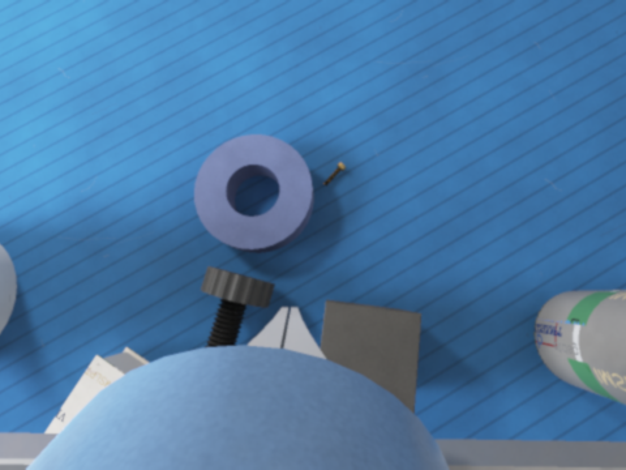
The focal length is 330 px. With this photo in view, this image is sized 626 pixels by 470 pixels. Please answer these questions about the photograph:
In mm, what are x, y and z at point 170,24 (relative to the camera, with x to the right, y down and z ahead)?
(-103, -152, 242)

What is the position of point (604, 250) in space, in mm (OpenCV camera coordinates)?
(176, 9, 200)

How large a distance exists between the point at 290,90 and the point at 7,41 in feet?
0.70

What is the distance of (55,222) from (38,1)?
0.563 feet

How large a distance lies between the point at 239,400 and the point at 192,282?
185 millimetres

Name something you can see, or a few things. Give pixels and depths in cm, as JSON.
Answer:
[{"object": "block", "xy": [374, 345], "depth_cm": 15.4}, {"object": "bolt", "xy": [228, 310], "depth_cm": 18.2}]

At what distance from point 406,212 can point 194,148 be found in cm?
14.5

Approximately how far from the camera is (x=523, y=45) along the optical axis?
0.23 metres

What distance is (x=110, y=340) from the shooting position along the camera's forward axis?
205mm

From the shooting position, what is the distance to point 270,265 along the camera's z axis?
0.684 feet

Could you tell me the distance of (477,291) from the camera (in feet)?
0.66

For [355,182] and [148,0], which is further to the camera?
[148,0]

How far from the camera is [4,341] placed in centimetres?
20.9

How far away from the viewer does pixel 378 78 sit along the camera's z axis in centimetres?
22.7

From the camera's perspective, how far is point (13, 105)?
0.24 meters

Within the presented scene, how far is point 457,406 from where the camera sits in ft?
0.62

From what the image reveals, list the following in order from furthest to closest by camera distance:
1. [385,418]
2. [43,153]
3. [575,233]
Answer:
1. [43,153]
2. [575,233]
3. [385,418]

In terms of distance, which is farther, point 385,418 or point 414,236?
point 414,236
